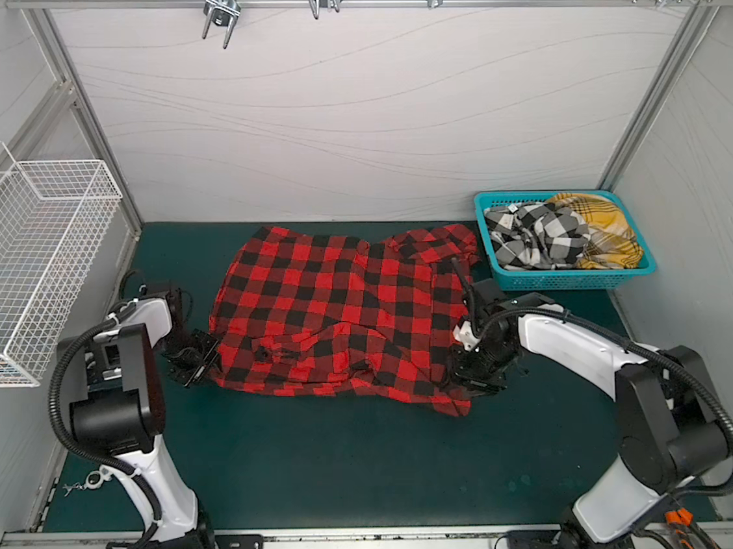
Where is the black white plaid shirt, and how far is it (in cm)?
(523, 235), 112.6 cm
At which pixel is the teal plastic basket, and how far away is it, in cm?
(485, 201), 117.9 cm
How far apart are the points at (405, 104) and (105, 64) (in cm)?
61.7
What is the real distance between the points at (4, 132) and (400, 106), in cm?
73.7
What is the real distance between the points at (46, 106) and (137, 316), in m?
0.535
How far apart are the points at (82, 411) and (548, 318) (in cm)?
57.4
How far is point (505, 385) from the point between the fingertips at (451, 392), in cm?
11.2
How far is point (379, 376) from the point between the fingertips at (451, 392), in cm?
13.9
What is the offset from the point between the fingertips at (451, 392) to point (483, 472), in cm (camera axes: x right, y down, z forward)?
4.5, 12.9, -5.1
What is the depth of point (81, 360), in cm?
51.7
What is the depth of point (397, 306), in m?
1.075
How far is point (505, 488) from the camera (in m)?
0.827
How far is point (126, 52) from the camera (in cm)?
92.8
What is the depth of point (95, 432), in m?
0.499
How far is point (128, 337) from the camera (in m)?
0.530
